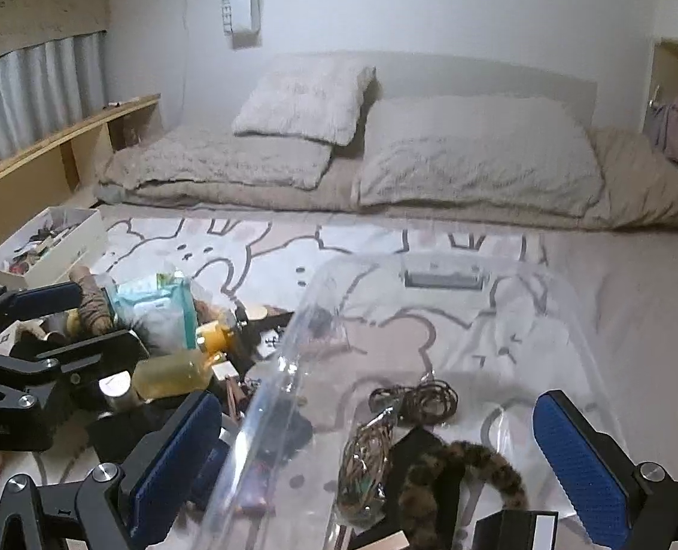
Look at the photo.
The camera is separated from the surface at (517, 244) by 75.0 cm.
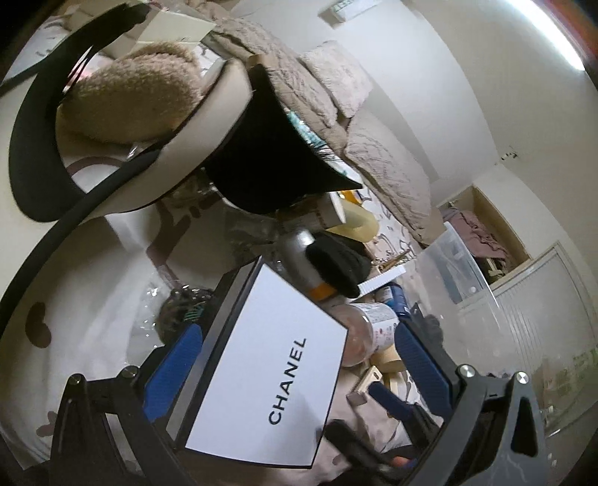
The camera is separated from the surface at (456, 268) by 38.7 cm.
